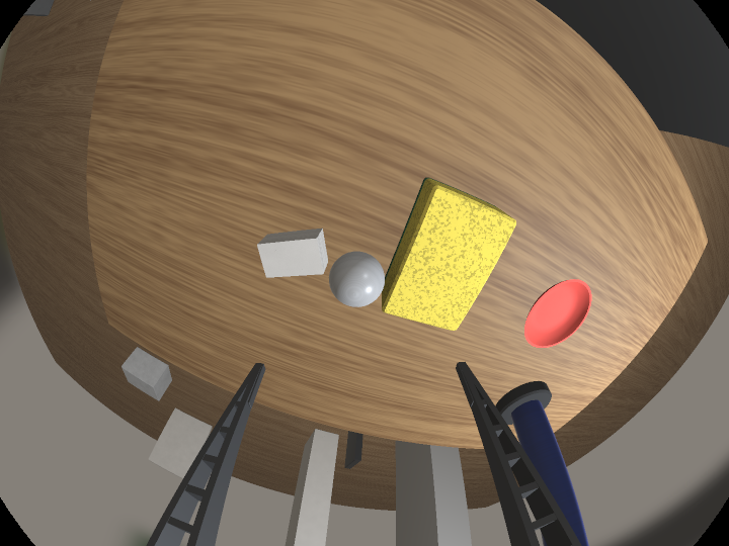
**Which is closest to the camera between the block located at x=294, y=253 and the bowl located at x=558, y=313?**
block

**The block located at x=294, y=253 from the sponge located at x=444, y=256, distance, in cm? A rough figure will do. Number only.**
11

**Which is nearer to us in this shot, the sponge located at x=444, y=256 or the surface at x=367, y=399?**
sponge located at x=444, y=256

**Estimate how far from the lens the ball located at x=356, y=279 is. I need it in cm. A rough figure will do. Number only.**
19

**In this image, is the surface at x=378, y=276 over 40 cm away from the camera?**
no

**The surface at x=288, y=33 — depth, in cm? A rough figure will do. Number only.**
14

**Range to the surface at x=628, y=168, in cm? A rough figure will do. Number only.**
16

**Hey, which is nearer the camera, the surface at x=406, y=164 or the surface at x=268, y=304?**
surface at x=406, y=164

